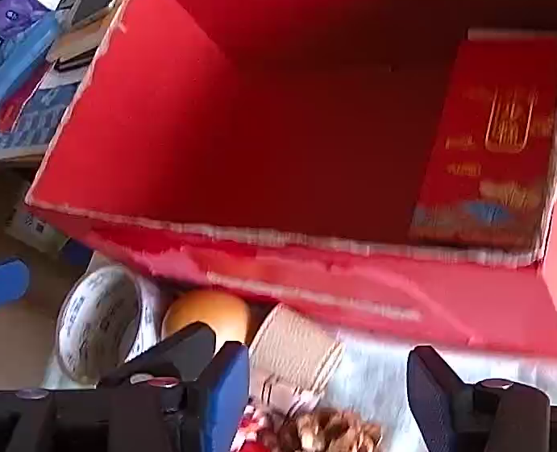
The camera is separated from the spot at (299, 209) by 383 millimetres.
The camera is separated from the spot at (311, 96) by 422 millimetres.
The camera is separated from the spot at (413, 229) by 285 millimetres.
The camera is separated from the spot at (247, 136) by 438 millimetres.
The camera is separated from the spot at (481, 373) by 278 millimetres.
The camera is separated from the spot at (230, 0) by 385 millimetres.
